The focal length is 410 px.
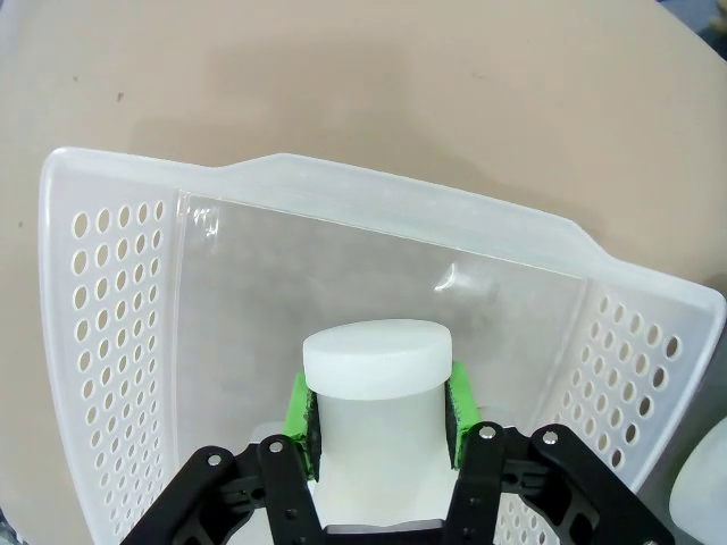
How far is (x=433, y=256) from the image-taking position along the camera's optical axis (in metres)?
0.167

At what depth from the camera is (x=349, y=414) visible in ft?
0.409

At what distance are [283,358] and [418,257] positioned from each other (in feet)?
0.244

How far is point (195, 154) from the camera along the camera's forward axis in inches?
6.26

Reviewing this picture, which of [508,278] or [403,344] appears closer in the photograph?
[403,344]

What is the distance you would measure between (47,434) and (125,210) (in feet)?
0.633

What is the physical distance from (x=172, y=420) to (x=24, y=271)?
0.119 metres

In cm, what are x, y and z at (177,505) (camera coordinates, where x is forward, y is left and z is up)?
(8.0, 4.3, -5.4)

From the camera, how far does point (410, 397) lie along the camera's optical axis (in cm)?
12.4

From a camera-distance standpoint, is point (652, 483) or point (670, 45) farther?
point (652, 483)

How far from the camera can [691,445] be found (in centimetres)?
19.0

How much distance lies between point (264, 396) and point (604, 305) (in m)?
0.160

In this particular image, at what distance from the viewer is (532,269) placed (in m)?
0.168

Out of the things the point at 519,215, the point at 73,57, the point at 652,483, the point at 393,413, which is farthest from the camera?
the point at 652,483

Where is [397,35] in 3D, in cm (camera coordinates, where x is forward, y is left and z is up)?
(14.6, -1.4, 9.8)

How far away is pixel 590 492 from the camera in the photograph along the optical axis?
76 millimetres

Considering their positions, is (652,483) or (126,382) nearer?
(126,382)

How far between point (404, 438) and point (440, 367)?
0.026 metres

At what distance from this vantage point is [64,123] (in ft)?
0.506

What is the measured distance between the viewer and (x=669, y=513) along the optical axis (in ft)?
0.676

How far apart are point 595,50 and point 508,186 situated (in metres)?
0.080

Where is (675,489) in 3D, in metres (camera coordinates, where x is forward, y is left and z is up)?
(0.195, -0.215, -0.146)

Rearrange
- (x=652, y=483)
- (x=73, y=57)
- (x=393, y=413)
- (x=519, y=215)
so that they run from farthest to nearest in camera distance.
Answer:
(x=652, y=483) > (x=73, y=57) > (x=393, y=413) > (x=519, y=215)
